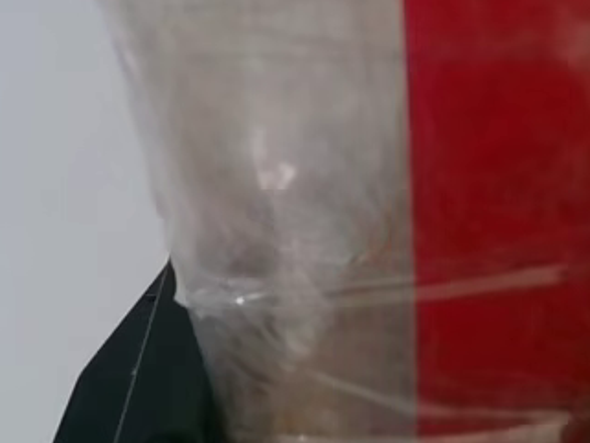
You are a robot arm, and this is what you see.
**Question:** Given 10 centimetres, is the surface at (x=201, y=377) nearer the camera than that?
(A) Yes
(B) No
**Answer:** A

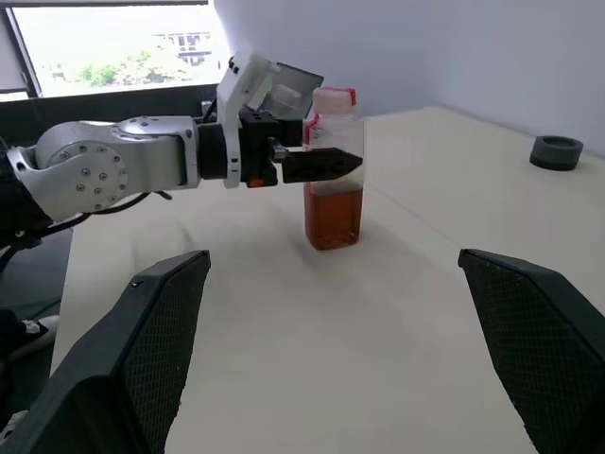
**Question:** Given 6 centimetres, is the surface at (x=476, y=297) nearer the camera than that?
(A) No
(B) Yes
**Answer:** A

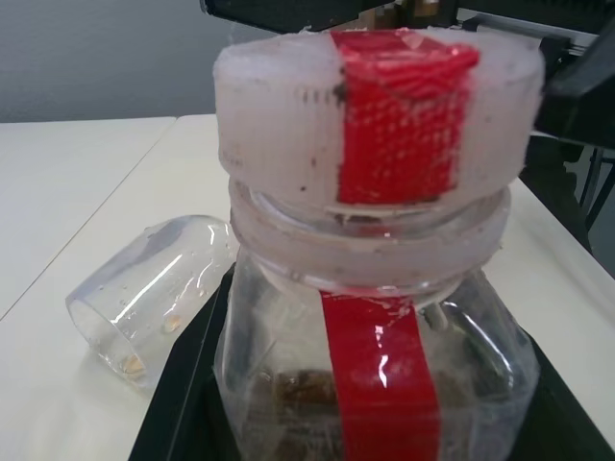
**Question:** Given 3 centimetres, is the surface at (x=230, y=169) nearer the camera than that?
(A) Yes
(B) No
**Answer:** B

